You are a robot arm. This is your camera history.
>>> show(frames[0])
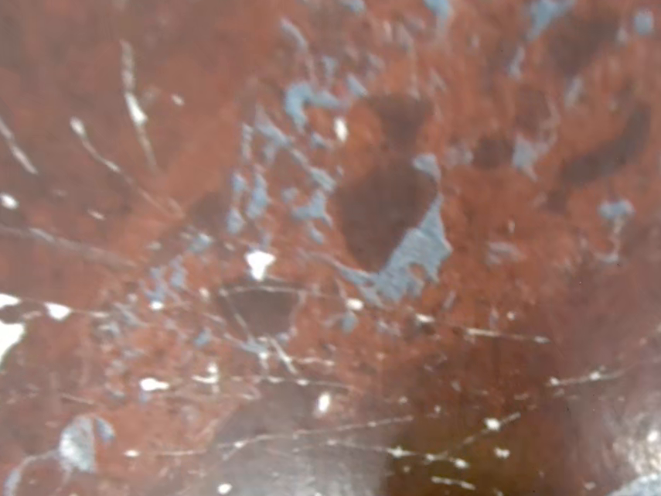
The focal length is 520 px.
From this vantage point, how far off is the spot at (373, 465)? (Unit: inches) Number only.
3.6
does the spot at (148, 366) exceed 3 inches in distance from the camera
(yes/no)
yes
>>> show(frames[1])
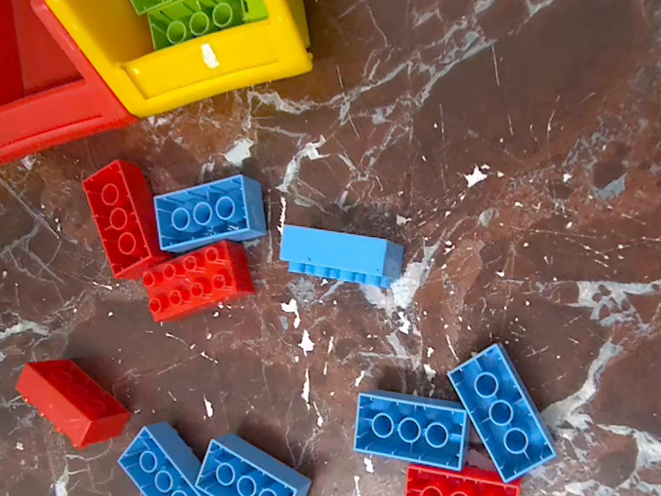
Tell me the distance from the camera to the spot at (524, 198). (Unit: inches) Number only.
11.4
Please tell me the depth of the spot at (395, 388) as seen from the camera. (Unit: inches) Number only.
12.2
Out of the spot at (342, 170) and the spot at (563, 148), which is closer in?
spot at (563, 148)
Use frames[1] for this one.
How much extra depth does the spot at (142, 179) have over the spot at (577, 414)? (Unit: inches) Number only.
5.1
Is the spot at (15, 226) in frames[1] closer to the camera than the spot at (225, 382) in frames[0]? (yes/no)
no
